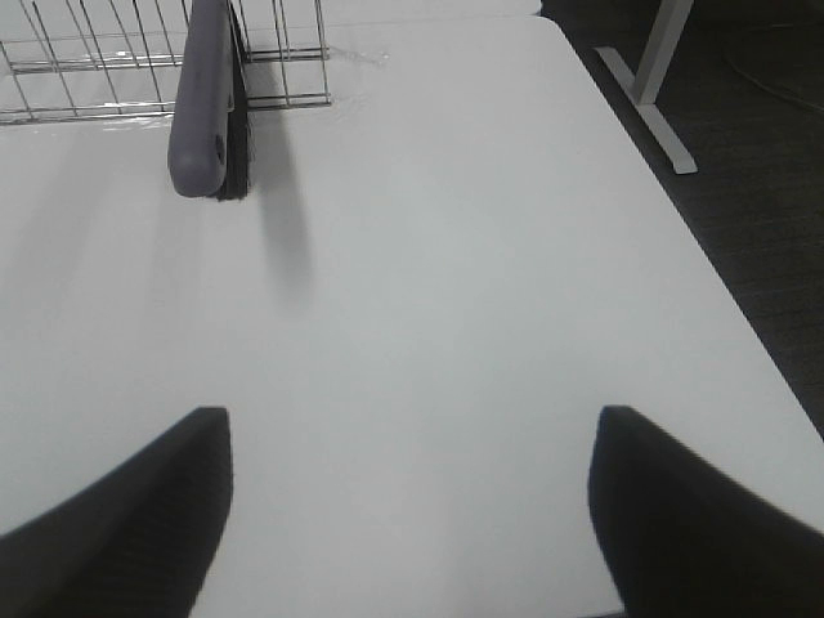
Ignoring left-right and up-down, how far ahead of the fingers along the gripper's pointing direction is the brush at 207,104 in inches?
Answer: 10.9 in
Teleop check: in the wrist view, should I jog up or down to line up with the brush at 207,104, and how far in inches?
Answer: up 1.5 in
Compute the lateral displacement of the brush at 207,104 from the center of the fingertips. I need it in inches.
Answer: left 4.3 in
